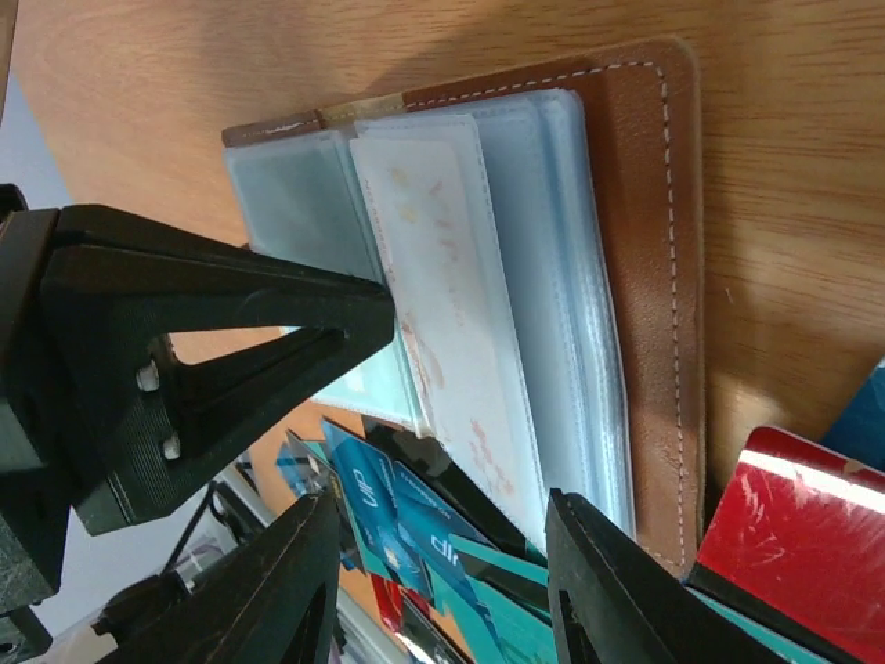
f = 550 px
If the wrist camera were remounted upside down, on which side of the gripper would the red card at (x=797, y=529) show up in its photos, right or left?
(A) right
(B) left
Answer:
B
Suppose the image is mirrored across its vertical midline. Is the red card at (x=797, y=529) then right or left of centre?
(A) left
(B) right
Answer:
A
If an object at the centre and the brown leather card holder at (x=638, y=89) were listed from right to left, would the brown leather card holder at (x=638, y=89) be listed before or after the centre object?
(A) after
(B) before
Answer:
B
